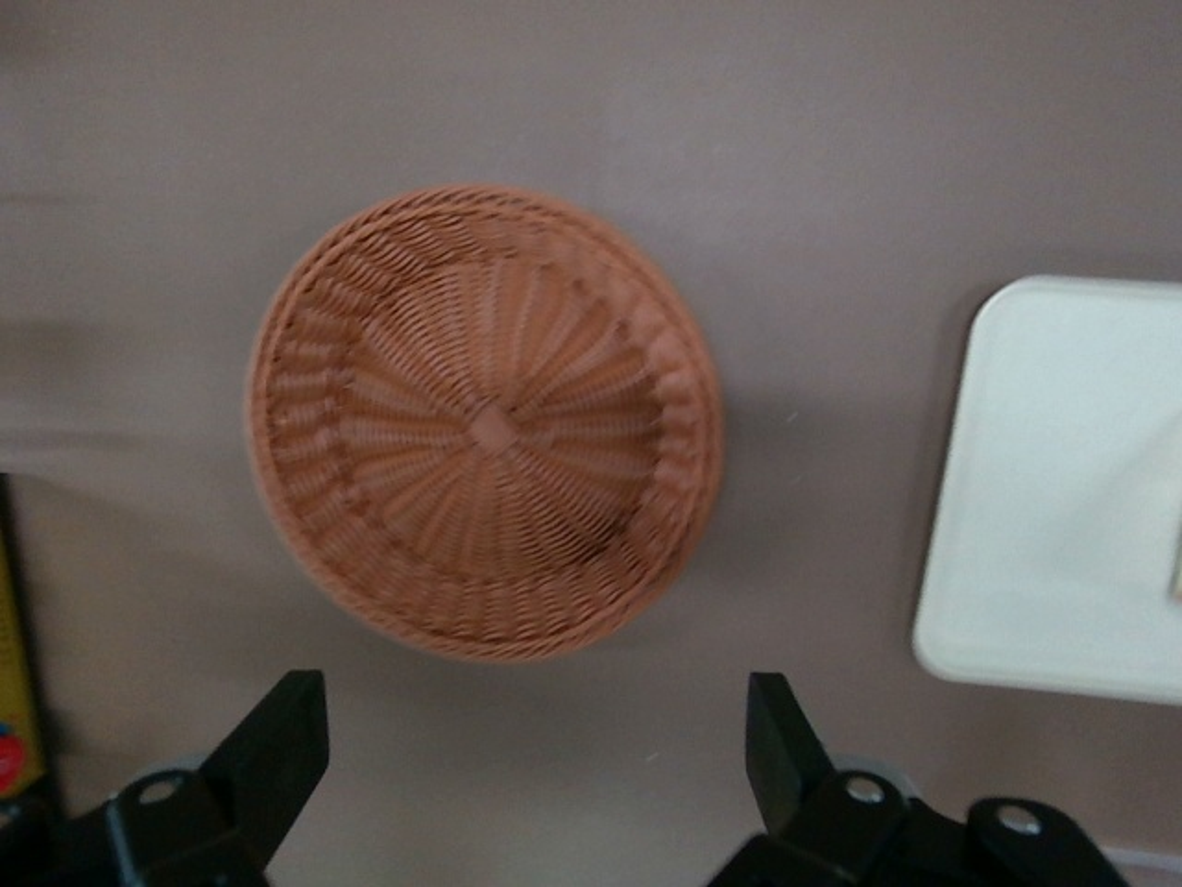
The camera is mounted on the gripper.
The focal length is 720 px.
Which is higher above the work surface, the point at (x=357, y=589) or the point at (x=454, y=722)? The point at (x=357, y=589) is higher.
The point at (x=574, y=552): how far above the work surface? It's 1.7 cm up.
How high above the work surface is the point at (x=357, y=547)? Its height is 3.1 cm.
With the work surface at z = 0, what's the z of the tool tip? The tips are 32.2 cm up.
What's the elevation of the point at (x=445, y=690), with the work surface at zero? It's 0.0 cm up.
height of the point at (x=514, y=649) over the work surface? It's 5.8 cm up.
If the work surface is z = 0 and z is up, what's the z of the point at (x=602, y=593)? It's 4.4 cm up.
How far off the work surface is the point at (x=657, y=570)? It's 6.0 cm up.
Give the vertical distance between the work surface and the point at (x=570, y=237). It's 4.9 cm up.
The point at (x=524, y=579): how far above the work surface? It's 1.6 cm up.
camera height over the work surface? The camera is at 46.6 cm.
